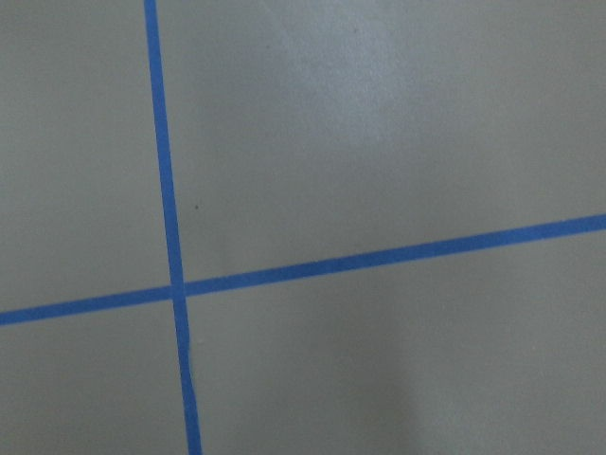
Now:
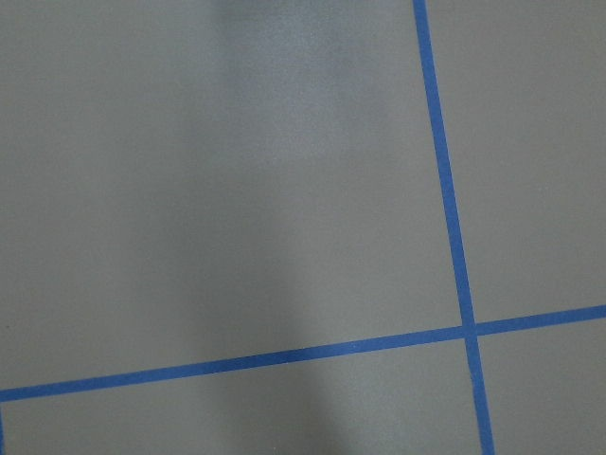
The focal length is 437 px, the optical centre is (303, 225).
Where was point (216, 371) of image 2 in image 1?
[447, 253]
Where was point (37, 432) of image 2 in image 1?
[228, 332]
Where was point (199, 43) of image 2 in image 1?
out of view
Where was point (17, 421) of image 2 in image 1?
[204, 318]
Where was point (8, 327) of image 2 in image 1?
[195, 210]
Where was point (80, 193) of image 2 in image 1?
[280, 59]
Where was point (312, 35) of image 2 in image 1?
out of view
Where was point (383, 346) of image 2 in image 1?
out of view
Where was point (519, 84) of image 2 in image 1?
out of view
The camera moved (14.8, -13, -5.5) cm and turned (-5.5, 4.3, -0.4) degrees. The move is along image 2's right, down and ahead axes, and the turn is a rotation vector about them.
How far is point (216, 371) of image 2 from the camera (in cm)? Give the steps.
Same point in image 1: (447, 253)
Lens distortion: small
Corrected for the turn = (447, 253) rotated by (5.5, -4.3, 0.4) degrees = (411, 212)
Shift in x = 411 − 216 = 195 px
Pixels from centre = 411 − 303 = 108 px
Depth = (focal length × move right − pixels from centre × move ahead) ÷ shift = (437 × 14.8 − 108 × (-5.5)) ÷ 195 = (6467.6 − (-594)) ÷ 195 = 7061.6 ÷ 195 = 36.2 cm
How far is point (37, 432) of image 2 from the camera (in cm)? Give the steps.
Same point in image 1: (228, 332)
Lens distortion: small
Corrected for the turn = (228, 332) rotated by (5.5, -4.3, 0.4) degrees = (195, 289)
Shift in x = 195 − 37 = 158 px
Pixels from centre = 195 − 303 = -108 px
Depth = (focal length × move right − pixels from centre × move ahead) ÷ shift = (437 × 14.8 − (-108) × (-5.5)) ÷ 158 = (6467.6 − 594) ÷ 158 = 5873.6 ÷ 158 = 37.2 cm
